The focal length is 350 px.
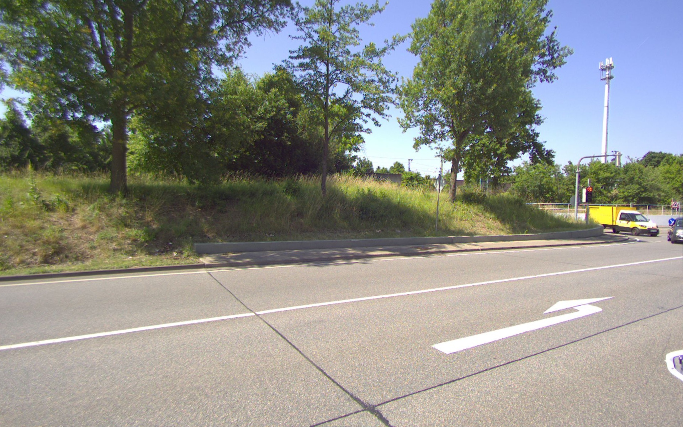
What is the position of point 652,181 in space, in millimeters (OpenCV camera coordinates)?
(44669, -4759, 50641)

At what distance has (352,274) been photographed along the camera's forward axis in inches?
325

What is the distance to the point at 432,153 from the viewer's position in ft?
73.6

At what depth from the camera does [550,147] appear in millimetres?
29159

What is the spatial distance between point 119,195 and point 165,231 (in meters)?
2.86

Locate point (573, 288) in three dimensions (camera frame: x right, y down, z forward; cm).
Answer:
(471, 144, 719)

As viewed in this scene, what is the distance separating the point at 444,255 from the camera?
11921 millimetres

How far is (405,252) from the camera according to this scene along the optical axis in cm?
1226

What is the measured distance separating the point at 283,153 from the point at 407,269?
1777 centimetres

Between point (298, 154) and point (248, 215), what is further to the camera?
point (298, 154)

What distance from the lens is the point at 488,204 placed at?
2268 cm

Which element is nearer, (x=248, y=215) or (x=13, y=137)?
(x=248, y=215)

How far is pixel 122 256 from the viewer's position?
9278 mm

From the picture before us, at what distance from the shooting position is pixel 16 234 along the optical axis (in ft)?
32.3

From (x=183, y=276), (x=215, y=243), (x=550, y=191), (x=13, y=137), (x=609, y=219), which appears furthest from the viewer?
(x=550, y=191)

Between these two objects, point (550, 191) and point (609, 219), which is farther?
point (550, 191)

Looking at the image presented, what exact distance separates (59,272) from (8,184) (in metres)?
6.83

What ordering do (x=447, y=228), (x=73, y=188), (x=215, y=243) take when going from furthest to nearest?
(x=447, y=228) → (x=73, y=188) → (x=215, y=243)

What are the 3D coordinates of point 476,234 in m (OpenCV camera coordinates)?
(6.19, 0.84, 16.42)

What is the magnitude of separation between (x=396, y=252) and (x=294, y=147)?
15.1 meters

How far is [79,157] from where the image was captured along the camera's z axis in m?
43.9

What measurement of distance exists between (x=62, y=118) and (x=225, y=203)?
19.5ft

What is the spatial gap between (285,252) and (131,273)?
4.10m
